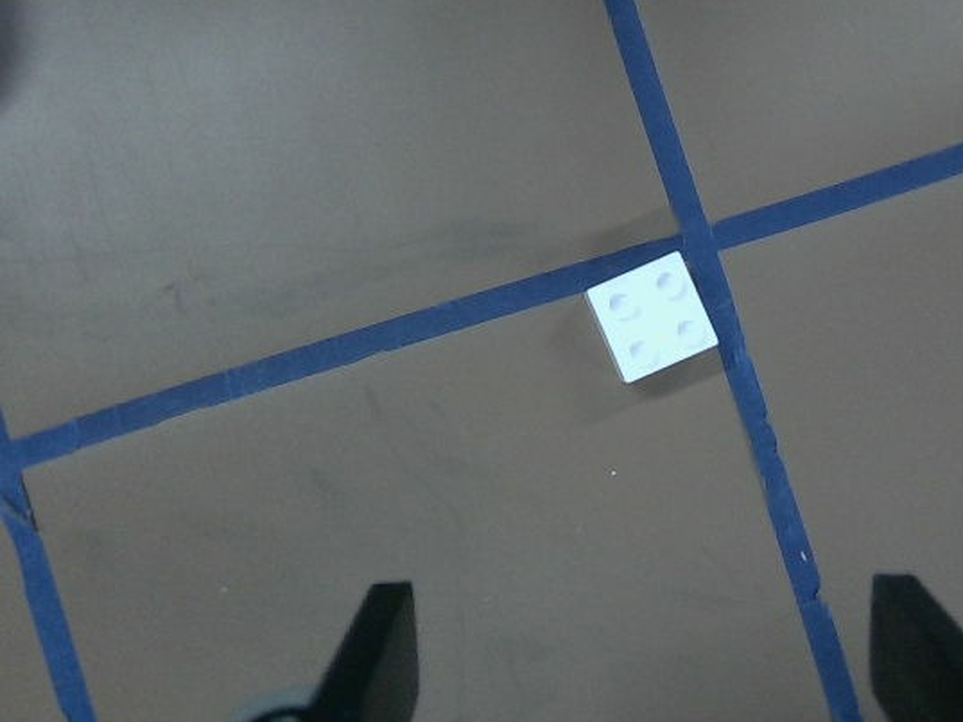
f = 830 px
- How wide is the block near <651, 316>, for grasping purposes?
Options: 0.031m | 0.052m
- 0.031m
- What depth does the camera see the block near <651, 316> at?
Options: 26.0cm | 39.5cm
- 26.0cm
